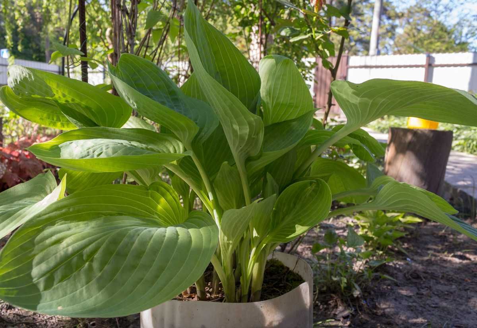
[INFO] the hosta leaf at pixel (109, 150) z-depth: 730 millimeters
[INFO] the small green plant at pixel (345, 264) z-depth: 1373 millimeters
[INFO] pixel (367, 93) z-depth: 773 millimeters
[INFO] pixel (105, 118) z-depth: 891 millimeters
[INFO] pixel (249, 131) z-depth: 783 millimeters
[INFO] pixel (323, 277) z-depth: 1339 millimeters
